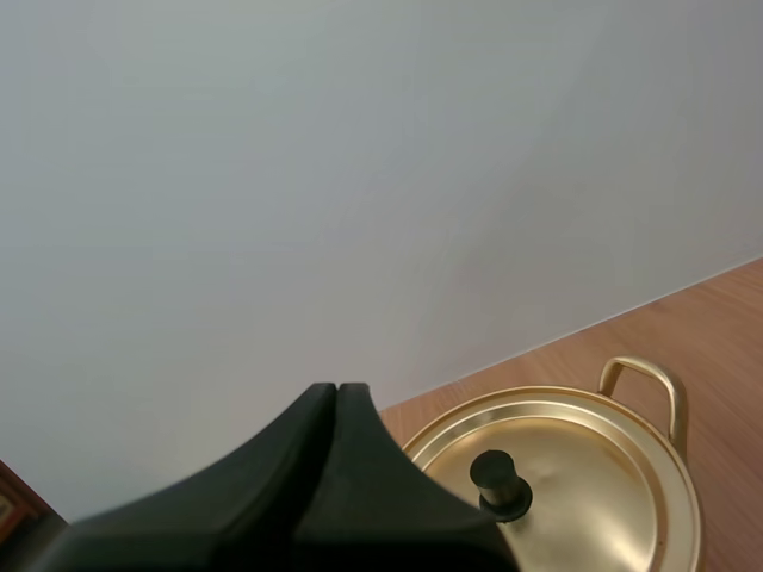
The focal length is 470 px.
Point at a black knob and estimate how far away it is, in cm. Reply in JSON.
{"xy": [504, 491], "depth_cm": 21.9}
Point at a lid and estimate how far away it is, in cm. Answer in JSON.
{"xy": [608, 501], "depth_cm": 22.3}
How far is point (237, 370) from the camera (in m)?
0.436
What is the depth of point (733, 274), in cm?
40.6
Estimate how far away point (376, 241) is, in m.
0.392
